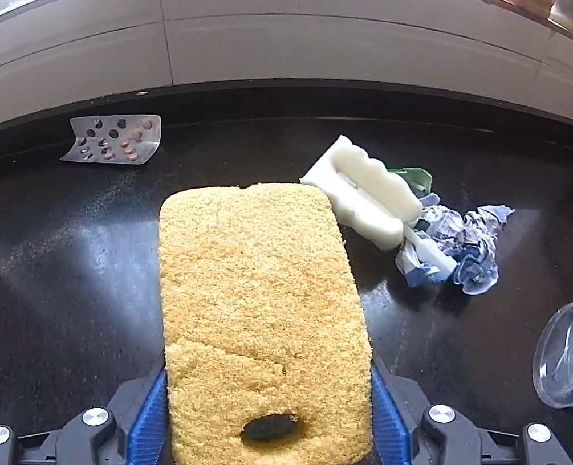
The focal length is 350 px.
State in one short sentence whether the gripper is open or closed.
The gripper is partly open, with its fingers on either side of an object.
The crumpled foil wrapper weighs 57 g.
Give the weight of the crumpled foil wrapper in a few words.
57 g
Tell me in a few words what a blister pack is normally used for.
Holding pills or tablets
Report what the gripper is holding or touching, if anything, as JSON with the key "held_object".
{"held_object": "yellow sponge"}
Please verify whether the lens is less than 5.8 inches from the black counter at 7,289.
nope
